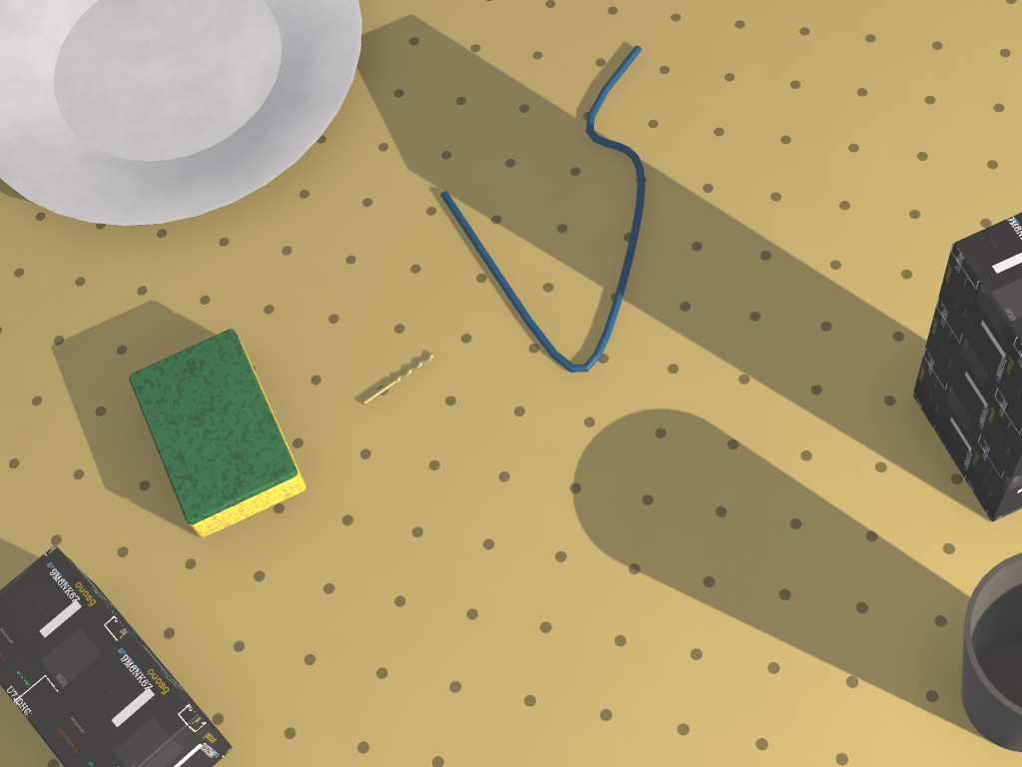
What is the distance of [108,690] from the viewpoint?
2.805 feet

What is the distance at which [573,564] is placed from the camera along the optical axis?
933 mm

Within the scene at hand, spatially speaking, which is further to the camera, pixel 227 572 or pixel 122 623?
pixel 227 572

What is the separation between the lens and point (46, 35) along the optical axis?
112.6 centimetres

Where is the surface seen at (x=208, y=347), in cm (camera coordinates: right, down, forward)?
(-17.9, -2.2, 98.5)

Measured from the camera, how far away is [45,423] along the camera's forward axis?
3.304ft

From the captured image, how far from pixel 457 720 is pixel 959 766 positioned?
26.4 centimetres

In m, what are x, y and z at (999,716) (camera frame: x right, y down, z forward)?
(0.234, 0.159, 0.799)

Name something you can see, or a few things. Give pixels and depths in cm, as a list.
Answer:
- sponge (216, 433): 96.0 cm

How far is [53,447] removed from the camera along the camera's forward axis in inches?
39.34

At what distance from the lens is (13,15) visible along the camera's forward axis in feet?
3.701

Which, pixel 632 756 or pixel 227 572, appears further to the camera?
pixel 227 572

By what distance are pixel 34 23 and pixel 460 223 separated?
13.33 inches

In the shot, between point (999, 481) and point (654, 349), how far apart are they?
215 millimetres

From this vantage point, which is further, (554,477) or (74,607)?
(554,477)

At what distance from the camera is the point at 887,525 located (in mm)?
924

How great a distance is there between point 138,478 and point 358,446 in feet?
0.434

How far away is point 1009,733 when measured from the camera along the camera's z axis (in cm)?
82.1
